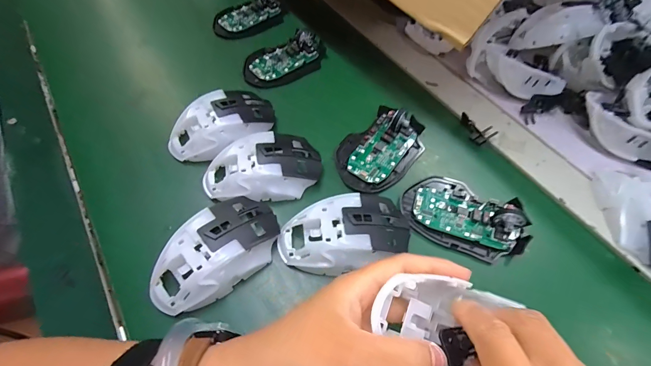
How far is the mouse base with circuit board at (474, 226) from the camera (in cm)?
30.5
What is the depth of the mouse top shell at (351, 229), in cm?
27.9
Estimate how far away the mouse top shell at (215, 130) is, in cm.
34.0
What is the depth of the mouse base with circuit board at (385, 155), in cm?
34.1
